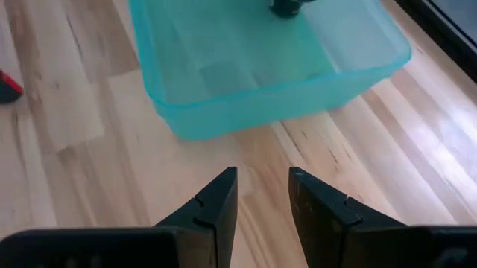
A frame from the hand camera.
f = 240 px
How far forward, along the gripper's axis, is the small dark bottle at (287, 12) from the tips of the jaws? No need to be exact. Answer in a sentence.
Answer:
Looking down the gripper's axis, the fingertips are behind the small dark bottle at (287, 12) by 8 in.
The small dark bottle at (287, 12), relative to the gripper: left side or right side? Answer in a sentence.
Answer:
The small dark bottle at (287, 12) is positioned to the gripper's right.
